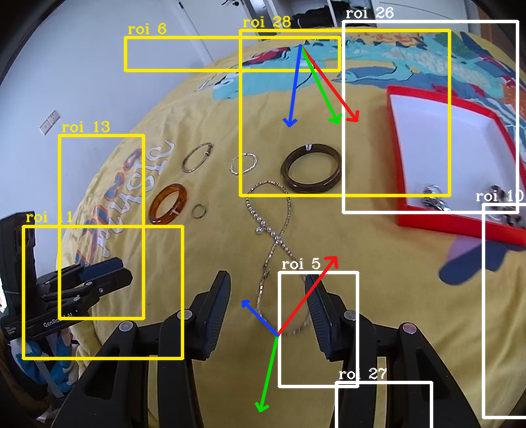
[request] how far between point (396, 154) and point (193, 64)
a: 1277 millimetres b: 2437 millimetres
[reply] b
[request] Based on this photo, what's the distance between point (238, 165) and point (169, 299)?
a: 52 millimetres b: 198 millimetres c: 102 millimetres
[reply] b
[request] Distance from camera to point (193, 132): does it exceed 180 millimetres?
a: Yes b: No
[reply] a
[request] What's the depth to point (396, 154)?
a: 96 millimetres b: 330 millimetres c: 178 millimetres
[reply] c
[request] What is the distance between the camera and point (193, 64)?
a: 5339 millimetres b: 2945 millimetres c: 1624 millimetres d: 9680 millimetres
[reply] c
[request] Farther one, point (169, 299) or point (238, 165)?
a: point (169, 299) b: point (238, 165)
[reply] b
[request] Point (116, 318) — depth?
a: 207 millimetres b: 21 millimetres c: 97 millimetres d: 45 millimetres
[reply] a
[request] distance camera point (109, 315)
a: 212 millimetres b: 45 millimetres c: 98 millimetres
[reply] a
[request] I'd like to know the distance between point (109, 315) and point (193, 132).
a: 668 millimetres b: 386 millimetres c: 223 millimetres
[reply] b
